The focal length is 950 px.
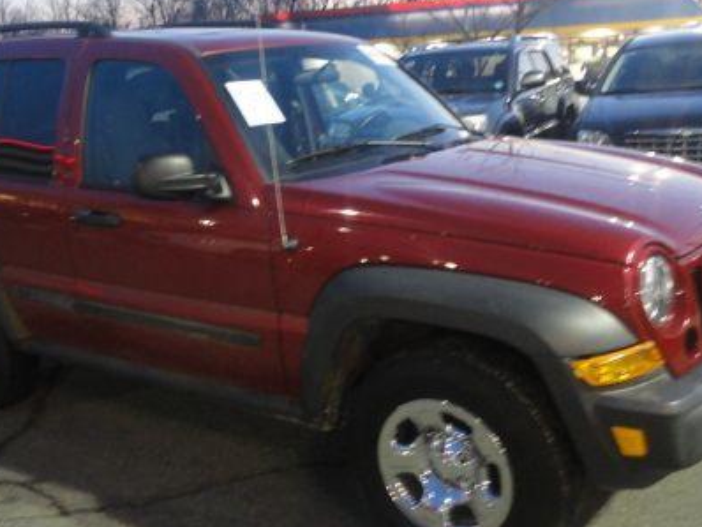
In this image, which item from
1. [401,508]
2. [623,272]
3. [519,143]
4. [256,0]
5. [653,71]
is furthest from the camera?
[256,0]

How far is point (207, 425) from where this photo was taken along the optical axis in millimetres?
4628

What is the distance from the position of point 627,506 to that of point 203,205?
1.95 metres

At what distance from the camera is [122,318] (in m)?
3.99

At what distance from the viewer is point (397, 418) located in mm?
3253

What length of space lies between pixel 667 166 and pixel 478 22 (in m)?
24.7

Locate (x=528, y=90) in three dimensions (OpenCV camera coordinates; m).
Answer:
(1.82, -1.78, 9.89)

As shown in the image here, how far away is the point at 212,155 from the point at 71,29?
52.6 inches

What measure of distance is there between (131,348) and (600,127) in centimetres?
514

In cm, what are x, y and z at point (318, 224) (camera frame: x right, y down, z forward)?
(-11, -13, 329)

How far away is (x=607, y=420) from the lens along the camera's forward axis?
2.81m

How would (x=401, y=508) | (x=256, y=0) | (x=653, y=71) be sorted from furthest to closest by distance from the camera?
(x=256, y=0) > (x=653, y=71) > (x=401, y=508)

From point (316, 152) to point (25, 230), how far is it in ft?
4.93

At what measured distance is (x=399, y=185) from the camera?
3328 millimetres

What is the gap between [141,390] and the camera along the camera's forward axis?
5.15 metres

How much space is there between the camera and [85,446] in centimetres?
448

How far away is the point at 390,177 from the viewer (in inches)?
136

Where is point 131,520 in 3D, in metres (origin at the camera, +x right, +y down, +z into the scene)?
(-0.87, 1.02, 3.74)

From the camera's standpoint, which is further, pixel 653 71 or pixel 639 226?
pixel 653 71

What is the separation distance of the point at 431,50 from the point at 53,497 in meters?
7.96

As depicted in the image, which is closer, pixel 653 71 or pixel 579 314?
pixel 579 314

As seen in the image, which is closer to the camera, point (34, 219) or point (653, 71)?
point (34, 219)

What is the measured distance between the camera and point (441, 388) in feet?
10.1
